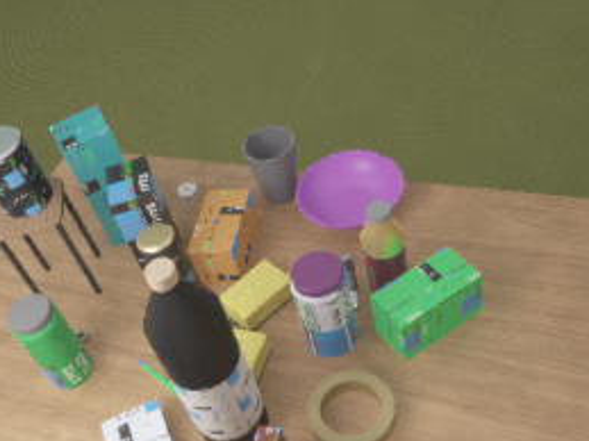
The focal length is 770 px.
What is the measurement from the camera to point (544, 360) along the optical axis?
0.95 metres

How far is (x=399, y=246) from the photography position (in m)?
0.98

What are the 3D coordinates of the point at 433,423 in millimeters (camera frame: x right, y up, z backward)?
(166, -245, -912)

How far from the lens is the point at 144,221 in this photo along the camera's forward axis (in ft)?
3.49

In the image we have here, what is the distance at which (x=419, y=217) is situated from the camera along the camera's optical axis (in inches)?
45.11

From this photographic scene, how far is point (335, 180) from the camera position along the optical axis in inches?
47.87

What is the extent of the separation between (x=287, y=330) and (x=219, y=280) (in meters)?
0.14

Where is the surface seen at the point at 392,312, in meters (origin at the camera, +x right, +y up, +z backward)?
(0.119, -0.114, -0.942)

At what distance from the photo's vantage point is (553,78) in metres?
2.60

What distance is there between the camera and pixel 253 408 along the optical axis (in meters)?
0.89

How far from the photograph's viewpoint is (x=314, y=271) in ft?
3.02

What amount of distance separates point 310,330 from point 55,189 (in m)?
0.42

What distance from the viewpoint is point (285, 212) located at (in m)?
1.20

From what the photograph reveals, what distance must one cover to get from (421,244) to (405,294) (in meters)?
0.17

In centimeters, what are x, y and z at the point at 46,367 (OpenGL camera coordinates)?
(-33.2, -19.6, -99.4)
